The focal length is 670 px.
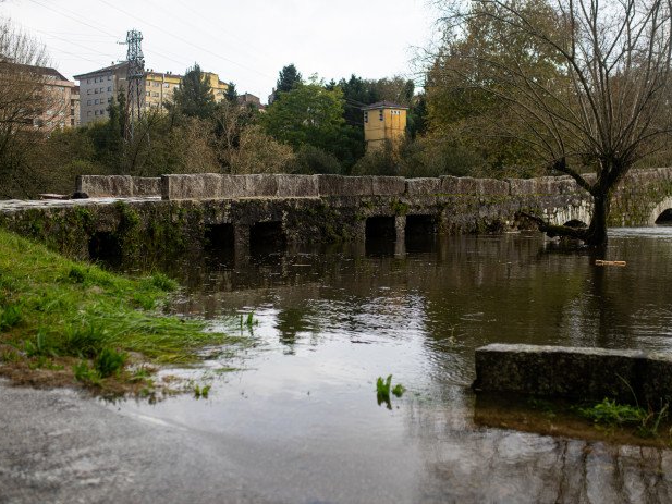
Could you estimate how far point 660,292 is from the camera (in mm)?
7378

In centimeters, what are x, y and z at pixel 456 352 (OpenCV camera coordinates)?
(82, 68, 451)

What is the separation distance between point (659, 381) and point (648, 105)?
1121 cm

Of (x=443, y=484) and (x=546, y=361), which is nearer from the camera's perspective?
(x=443, y=484)

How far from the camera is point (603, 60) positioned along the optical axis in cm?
1271

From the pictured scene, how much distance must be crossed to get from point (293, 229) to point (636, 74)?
7710mm

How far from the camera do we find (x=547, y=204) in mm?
18792

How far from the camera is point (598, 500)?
2.35 metres

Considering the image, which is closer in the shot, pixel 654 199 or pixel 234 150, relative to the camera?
pixel 654 199

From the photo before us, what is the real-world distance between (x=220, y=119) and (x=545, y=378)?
33.6 metres

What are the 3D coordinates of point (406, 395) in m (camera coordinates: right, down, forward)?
(0.38, 0.76, 3.52)

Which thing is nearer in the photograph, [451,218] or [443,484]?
[443,484]

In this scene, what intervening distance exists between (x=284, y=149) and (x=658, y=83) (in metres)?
25.2

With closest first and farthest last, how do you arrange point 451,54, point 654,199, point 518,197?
1. point 451,54
2. point 518,197
3. point 654,199

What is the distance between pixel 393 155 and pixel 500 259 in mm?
37875

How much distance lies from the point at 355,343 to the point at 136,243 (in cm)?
677

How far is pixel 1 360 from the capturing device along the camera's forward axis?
11.8 ft

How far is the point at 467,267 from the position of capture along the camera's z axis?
31.8 feet

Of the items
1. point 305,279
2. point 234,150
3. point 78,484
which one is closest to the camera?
point 78,484

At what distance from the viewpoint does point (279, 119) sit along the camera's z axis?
65.2 m

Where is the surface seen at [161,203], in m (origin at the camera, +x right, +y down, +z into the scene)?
(-2.91, -0.82, 11.20)

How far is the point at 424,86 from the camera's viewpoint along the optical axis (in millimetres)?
14055

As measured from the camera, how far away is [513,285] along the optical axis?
7792 millimetres
